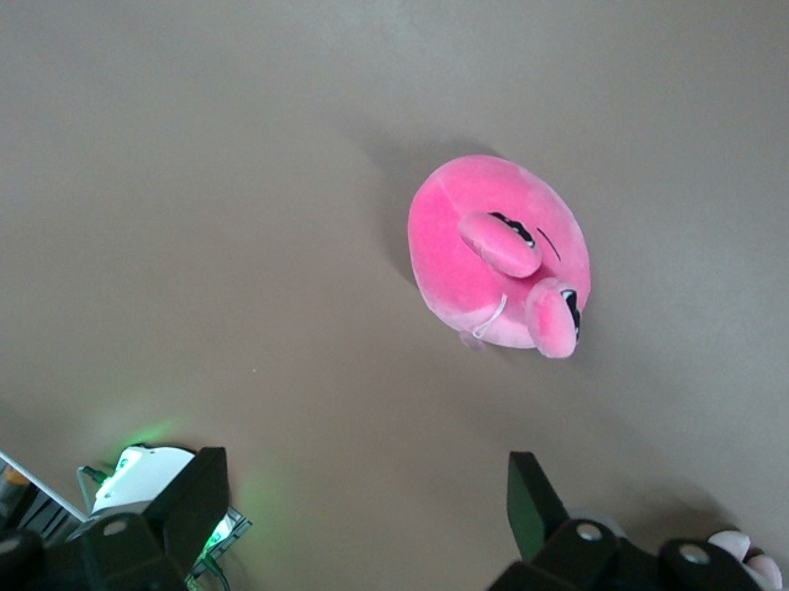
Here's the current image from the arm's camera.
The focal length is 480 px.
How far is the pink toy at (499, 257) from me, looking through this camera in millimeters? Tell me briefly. Approximately 318 mm.
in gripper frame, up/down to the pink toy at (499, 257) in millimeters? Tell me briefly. 77 mm up in the tool frame.
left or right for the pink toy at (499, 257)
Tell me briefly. Confirmed: right.
